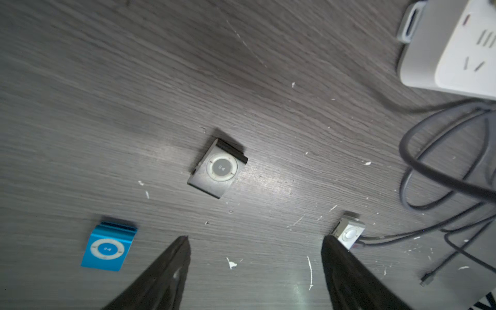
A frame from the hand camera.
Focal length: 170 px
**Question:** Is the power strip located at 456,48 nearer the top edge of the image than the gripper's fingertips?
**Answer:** yes

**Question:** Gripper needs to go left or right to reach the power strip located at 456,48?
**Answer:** right

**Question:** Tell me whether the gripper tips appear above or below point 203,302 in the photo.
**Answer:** above

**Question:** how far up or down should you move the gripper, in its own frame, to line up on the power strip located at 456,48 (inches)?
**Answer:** up: 3.6 in

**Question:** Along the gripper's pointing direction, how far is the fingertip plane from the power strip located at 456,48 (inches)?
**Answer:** 2.3 in

